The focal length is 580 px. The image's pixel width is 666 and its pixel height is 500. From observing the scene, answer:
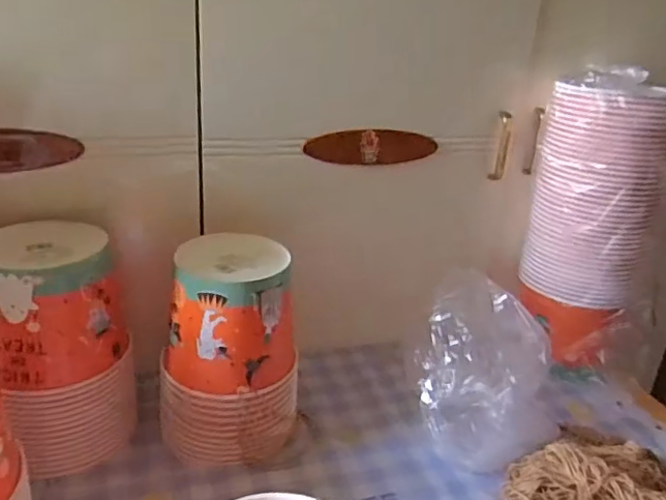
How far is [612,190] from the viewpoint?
0.751 m

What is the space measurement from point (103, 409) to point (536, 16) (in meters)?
0.745

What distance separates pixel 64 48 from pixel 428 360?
2.585 ft

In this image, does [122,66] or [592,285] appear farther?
[122,66]

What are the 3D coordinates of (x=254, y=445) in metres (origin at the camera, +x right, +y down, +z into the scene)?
(-0.089, 0.223, 0.680)

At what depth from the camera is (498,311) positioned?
2.361 ft

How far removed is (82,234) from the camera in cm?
65.7

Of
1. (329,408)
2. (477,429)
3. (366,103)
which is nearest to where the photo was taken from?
(477,429)

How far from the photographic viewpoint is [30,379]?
0.612m

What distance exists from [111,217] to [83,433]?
55.3cm

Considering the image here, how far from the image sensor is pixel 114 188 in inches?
43.75

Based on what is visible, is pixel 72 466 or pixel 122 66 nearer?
pixel 72 466

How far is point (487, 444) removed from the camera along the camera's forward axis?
0.682 m

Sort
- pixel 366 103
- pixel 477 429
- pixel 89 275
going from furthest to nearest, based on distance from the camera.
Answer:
1. pixel 366 103
2. pixel 477 429
3. pixel 89 275

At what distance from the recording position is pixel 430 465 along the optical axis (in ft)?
2.354

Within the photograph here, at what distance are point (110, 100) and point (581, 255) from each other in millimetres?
834

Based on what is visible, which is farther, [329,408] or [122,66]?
[122,66]

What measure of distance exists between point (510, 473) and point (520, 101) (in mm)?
509

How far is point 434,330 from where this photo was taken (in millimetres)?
708

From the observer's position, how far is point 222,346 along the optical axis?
63.1 cm

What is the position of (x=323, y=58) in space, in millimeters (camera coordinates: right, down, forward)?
(-15, -302, 902)

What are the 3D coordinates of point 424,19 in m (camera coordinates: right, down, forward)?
(0.134, -0.338, 0.834)

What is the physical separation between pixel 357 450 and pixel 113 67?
29.96 inches
